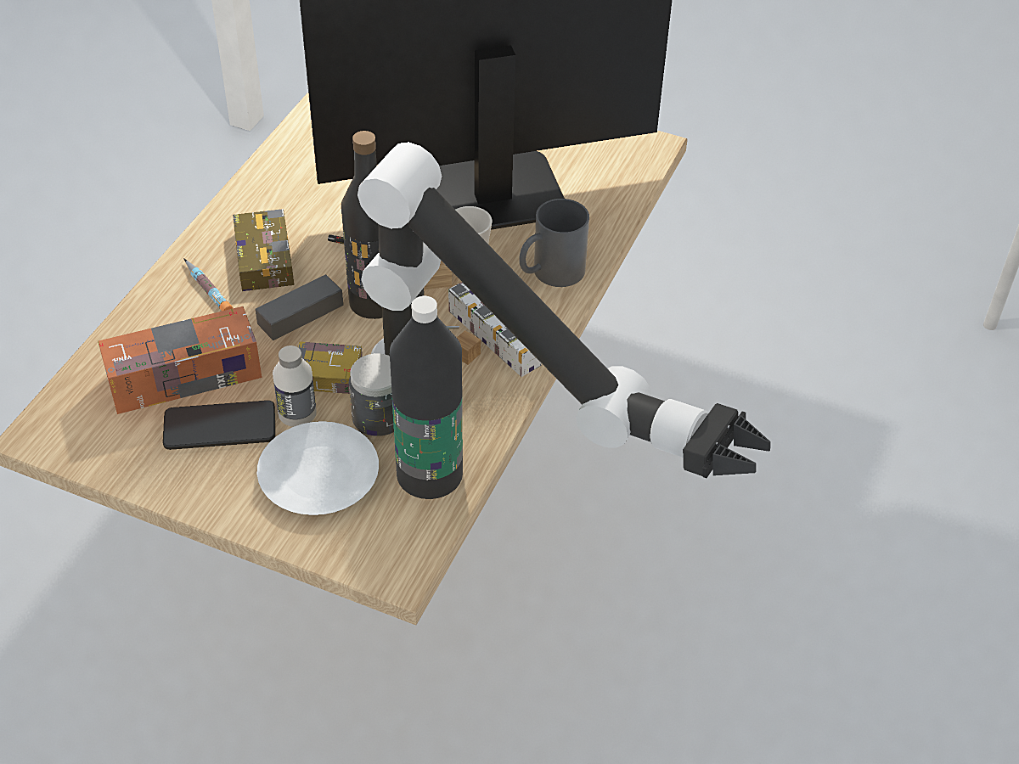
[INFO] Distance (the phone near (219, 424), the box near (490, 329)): 1.3 feet
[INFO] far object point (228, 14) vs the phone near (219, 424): point (228, 14)
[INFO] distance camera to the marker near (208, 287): 7.1 feet
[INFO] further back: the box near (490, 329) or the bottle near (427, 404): the box
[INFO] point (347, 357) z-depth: 6.7 feet
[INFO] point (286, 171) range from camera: 7.8 feet
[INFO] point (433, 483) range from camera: 6.2 feet
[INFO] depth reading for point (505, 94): 7.1 feet
